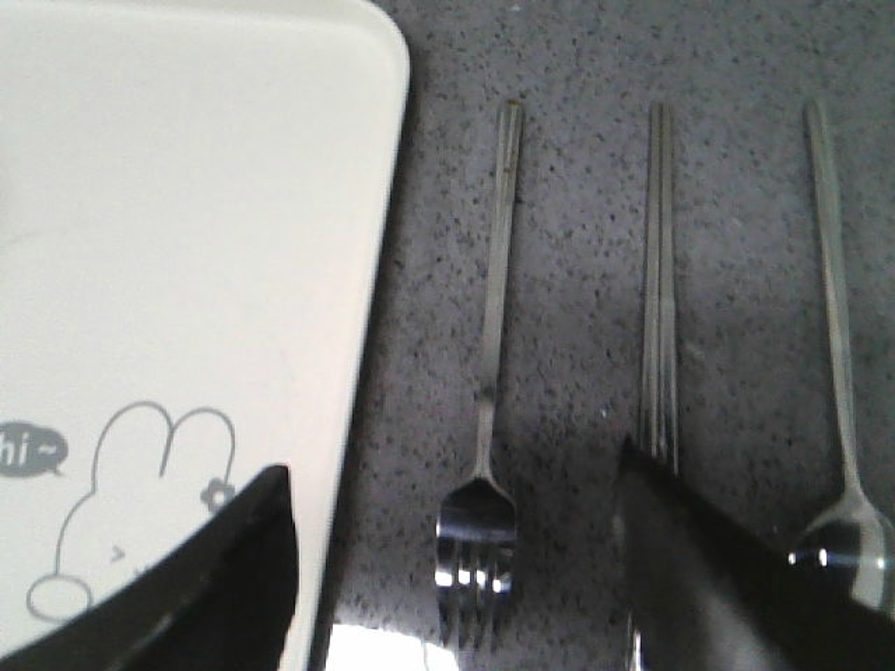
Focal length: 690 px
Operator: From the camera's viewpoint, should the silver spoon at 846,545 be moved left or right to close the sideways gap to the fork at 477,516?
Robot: Left.
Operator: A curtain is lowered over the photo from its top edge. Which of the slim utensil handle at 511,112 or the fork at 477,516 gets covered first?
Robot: The slim utensil handle.
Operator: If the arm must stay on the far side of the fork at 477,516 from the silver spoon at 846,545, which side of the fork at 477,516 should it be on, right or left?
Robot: Left.
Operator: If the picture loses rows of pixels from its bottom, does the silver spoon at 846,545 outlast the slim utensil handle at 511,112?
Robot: No.
